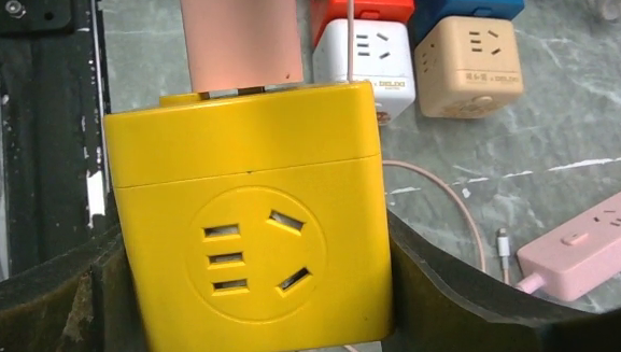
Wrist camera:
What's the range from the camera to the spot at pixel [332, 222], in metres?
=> About 0.102 metres.
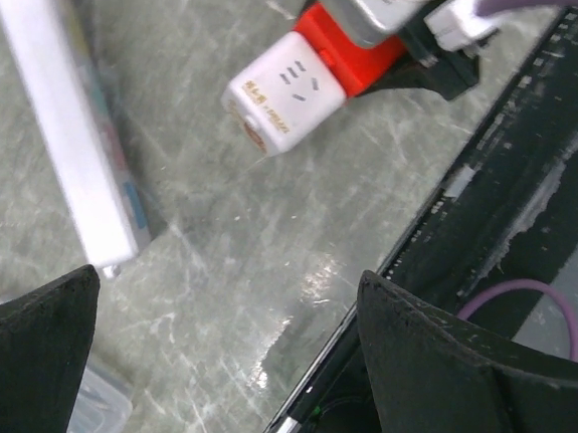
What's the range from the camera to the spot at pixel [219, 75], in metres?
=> About 0.328 metres.
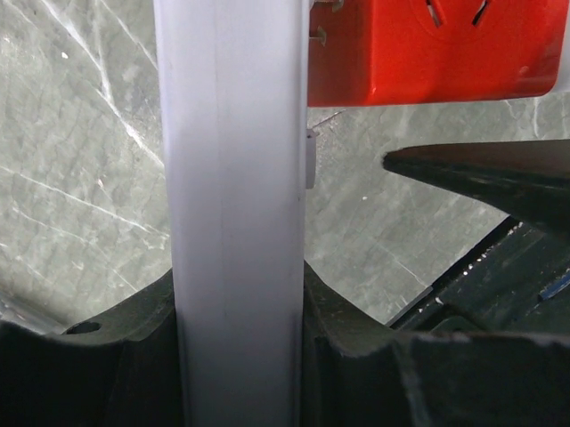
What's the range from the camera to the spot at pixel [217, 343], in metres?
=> About 0.088 metres.
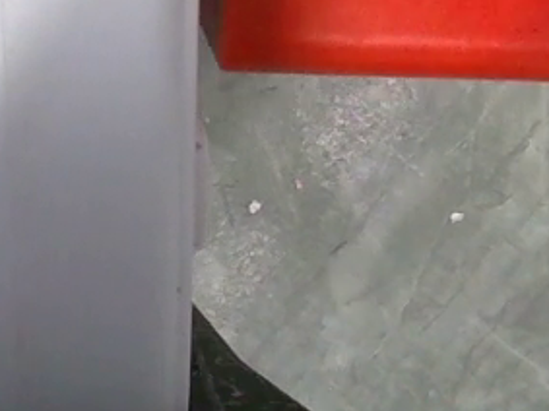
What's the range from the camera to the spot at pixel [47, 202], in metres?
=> About 0.079 metres.
